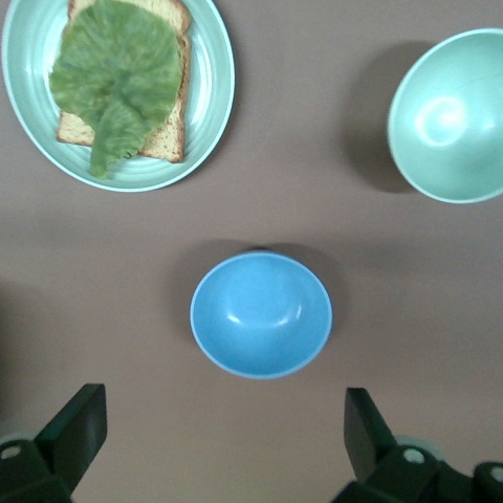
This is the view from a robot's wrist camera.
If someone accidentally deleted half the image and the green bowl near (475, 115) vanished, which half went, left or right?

right

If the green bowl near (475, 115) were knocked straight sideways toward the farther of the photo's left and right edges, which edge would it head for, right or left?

left

